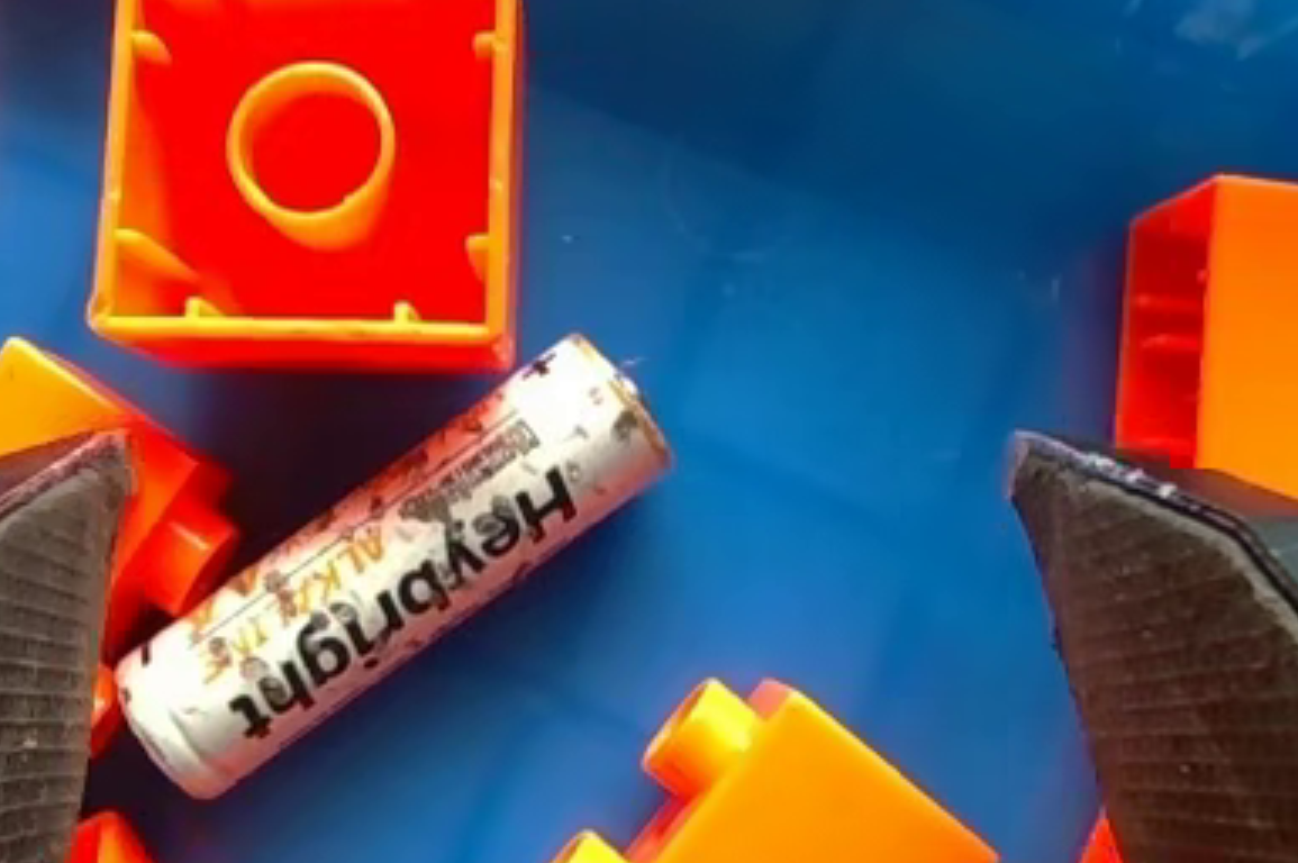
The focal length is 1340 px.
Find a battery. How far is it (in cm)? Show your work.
Location: (396, 568)
Edge pixels: (144, 747), (635, 390)
Size in pixels = sqrt((635 - 144)**2 + (747 - 390)**2) = 607 px
Real size ~ 5.1 cm
Depth = focal length * real size / size in pixels = 1340 * 5.1 / 607 = 11.3 cm
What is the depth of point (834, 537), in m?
0.125
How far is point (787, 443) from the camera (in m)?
0.127
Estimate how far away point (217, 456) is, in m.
0.127
